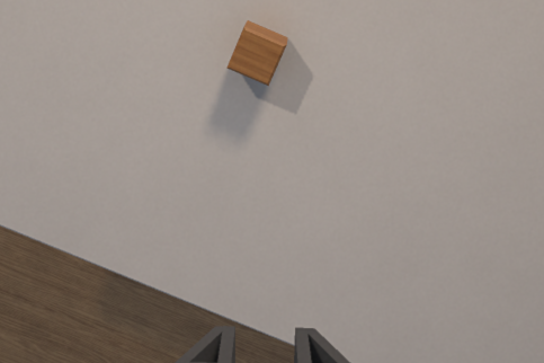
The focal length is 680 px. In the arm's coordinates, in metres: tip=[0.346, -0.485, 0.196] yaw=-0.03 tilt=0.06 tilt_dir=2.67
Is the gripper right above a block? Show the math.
Block: pixel (258, 53)
Where the gripper would land: (292, 64)
Error right in the image ≈ -0.016 m
Error up in the image ≈ 0.011 m
Image right, in the arm's axes = (cos(yaw), sin(yaw)) = (cos(-0.03), sin(-0.03)) = (1.000, -0.030)
Image up, in the arm's axes = (-sin(yaw), cos(yaw)) = (0.030, 1.000)
Move = error right × image right + error up × image up = -0.016 × (1.000, -0.030) + 0.011 × (0.030, 1.000) = (-0.016, 0.011) m
New position = tip + move = (0.346, -0.485) + (-0.016, 0.011) = (0.330, -0.474) m
Distance to move = √((-0.016)² + 0.011²) = 0.019 m
Lined up (within 0.02 m)? 0.019 < 0.02, so yes
